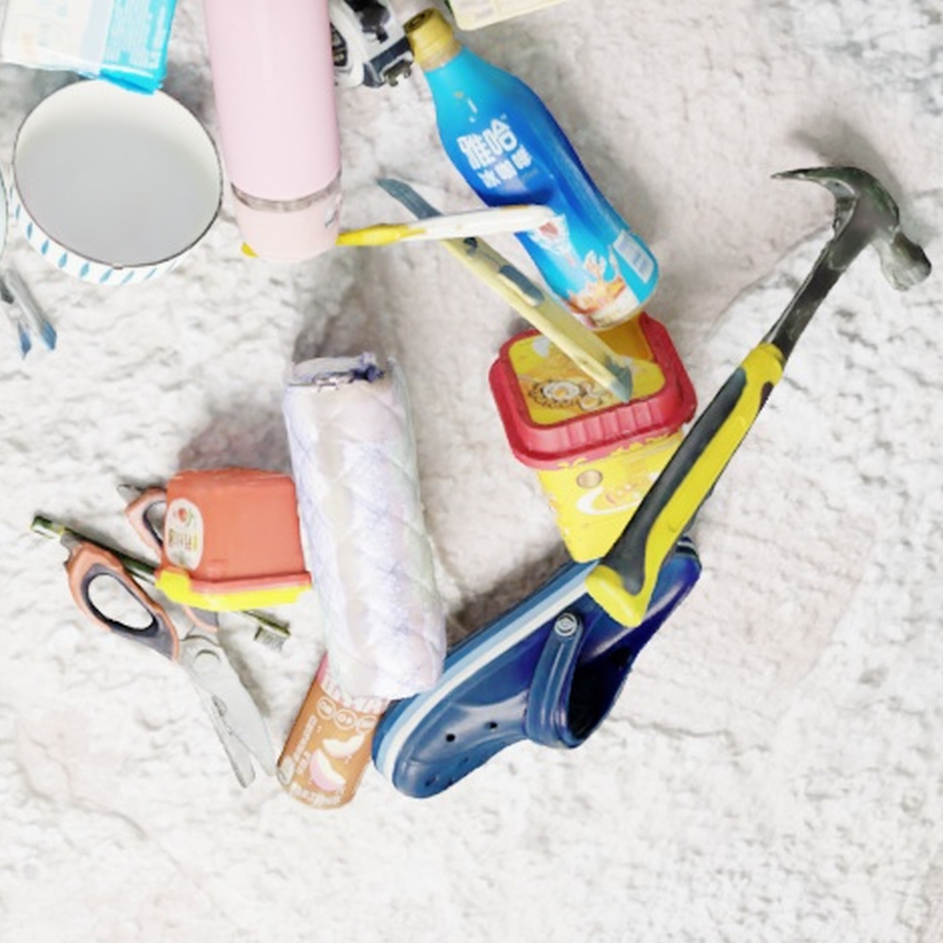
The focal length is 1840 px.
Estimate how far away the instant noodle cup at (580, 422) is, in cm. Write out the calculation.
Endpoints: (510, 337), (612, 544)
Physical size ≈ 14.3 cm
Size in pixels = √((612 - 510)² + (544 - 337)²) = 231 px
Depth = focal length × physical size / size in pixels = 1840 × 14.3 / 231 = 113.9 cm
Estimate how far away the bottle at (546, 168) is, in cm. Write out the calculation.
Endpoints: (412, 17), (633, 317)
Physical size ≈ 21.8 cm
Size in pixels = √((633 - 412)² + (317 - 17)²) = 373 px
Depth = focal length × physical size / size in pixels = 1840 × 21.8 / 373 = 107.5 cm
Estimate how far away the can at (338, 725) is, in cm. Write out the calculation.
Endpoints: (330, 659), (279, 780)
Physical size ≈ 8.6 cm
Size in pixels = √((330 - 279)² + (780 - 659)²) = 131 px
Depth = focal length × physical size / size in pixels = 1840 × 8.6 / 131 = 120.8 cm
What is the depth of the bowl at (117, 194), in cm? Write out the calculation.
Endpoints: (12, 182), (222, 182)
Physical size ≈ 11.8 cm
Size in pixels = 222 - 12 = 210 px
Depth = focal length × physical size / size in pixels = 1840 × 11.8 / 210 = 103.4 cm
